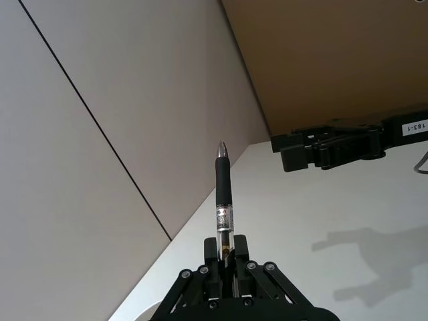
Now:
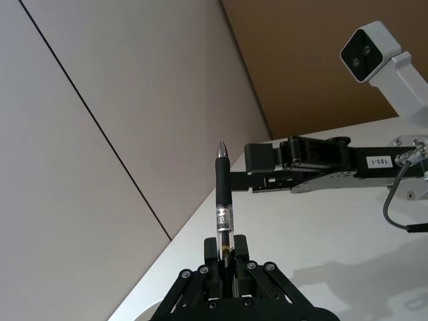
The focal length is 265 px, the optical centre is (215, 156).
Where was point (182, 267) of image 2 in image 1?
[182, 267]
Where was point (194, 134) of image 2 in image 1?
[194, 134]
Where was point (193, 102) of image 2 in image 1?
[193, 102]
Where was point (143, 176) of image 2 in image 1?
[143, 176]
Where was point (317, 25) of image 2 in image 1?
[317, 24]
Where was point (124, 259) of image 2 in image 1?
[124, 259]
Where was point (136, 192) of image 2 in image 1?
[136, 193]
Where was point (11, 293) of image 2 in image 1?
[11, 294]
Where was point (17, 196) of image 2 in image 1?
[18, 197]
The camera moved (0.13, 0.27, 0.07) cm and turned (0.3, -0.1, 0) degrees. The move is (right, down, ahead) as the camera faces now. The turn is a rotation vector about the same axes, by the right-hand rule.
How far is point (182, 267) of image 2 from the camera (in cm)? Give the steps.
Same point in image 1: (182, 267)
Lens distortion: small
With the camera's turn undone = (182, 267) rotated by (-0.3, 0.1, 0) degrees = (182, 269)
Parallax in y = 269 - 267 = 2 px, too small to triangulate
Estimated depth ~ 47.7 cm
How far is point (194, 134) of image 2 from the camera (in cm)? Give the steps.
Same point in image 1: (194, 134)
Lens distortion: small
With the camera's turn undone = (194, 134) rotated by (-0.3, 0.1, 0) degrees = (194, 135)
Parallax in y = 135 - 134 = 1 px, too small to triangulate
Estimated depth ~ 66.5 cm
